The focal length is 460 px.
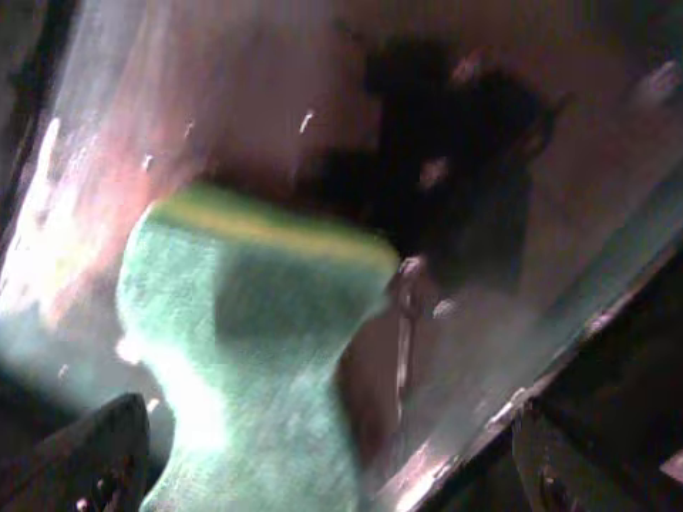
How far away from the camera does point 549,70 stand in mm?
112

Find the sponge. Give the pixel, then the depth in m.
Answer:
(251,342), 0.116 m

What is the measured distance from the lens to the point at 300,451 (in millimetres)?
132

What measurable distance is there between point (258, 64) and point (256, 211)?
38 millimetres

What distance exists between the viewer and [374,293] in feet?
0.38

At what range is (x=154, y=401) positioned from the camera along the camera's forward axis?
168 mm

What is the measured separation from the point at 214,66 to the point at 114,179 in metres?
0.05

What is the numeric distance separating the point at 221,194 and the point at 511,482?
4.80 inches

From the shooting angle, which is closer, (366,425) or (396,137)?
(396,137)

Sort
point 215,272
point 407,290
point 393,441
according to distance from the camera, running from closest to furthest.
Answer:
point 215,272
point 407,290
point 393,441

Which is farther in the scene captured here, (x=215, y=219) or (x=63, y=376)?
(x=63, y=376)

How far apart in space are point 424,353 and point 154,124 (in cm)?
10.5

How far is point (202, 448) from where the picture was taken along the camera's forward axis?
0.426ft

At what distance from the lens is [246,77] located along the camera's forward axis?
12.2 centimetres

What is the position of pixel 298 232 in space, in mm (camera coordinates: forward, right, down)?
(118, -11, -6)

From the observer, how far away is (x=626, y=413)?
0.12 meters

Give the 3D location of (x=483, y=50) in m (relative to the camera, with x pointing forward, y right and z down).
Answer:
(0.113, 0.034, -0.050)

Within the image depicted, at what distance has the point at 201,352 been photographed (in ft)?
0.39
